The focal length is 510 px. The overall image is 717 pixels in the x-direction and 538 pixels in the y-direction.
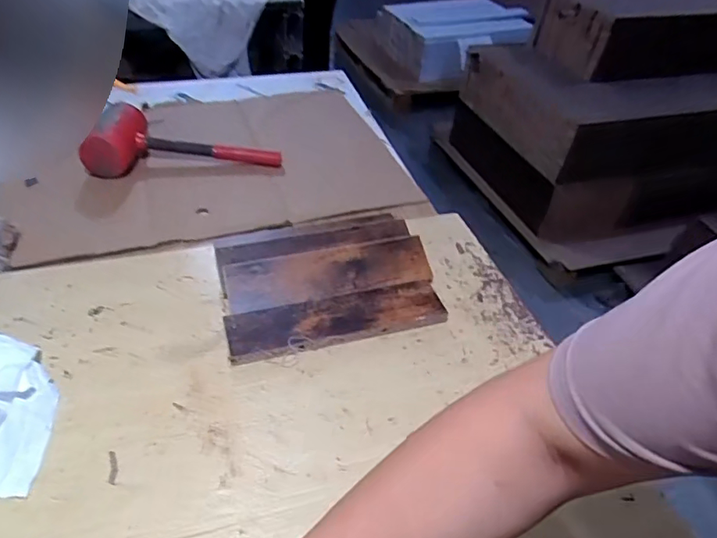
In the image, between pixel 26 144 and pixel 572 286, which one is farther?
pixel 572 286

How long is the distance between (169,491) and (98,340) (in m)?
0.206

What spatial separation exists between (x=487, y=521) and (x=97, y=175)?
2.600ft

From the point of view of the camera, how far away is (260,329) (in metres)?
0.555

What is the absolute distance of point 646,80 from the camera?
2.273m

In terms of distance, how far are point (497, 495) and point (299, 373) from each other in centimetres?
29.1

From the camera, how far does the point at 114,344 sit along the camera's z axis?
0.550 meters

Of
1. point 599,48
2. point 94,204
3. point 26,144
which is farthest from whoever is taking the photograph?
point 599,48

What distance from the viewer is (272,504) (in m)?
0.434

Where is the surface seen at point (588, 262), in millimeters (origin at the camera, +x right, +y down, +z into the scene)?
(896, -23, 2077)

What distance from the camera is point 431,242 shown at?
0.728 m

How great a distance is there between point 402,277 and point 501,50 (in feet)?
6.988

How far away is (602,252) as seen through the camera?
2.110m

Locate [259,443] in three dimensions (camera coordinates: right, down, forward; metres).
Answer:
(-0.094, 0.166, 0.476)

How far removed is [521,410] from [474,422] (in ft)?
0.086

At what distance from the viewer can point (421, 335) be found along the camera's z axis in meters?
0.590

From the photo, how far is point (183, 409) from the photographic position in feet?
1.630

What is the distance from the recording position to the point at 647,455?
0.798ft

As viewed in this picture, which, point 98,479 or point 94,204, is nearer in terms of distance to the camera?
point 98,479

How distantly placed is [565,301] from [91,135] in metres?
1.769

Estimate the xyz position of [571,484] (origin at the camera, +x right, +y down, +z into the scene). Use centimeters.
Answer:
(11.4, 11.7, 28.5)

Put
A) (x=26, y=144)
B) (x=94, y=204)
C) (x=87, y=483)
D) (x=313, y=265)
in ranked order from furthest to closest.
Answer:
1. (x=94, y=204)
2. (x=26, y=144)
3. (x=313, y=265)
4. (x=87, y=483)

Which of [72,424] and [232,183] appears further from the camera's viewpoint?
[232,183]
